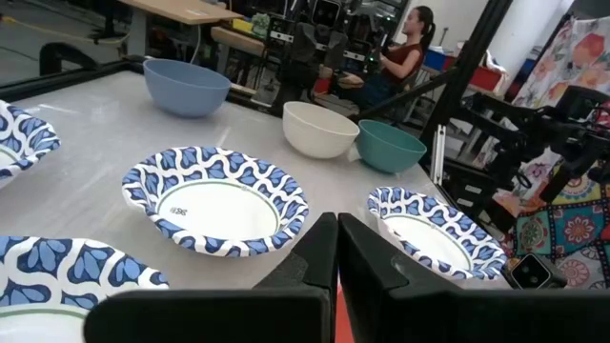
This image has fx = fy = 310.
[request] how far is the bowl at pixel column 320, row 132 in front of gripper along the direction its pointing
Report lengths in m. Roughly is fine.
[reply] 0.44 m
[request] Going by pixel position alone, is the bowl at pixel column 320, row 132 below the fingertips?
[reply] no
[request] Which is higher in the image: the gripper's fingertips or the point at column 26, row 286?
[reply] the gripper's fingertips
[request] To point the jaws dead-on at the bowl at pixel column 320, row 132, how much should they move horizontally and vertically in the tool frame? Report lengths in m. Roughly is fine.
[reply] 0.01 m to the right; 0.06 m down
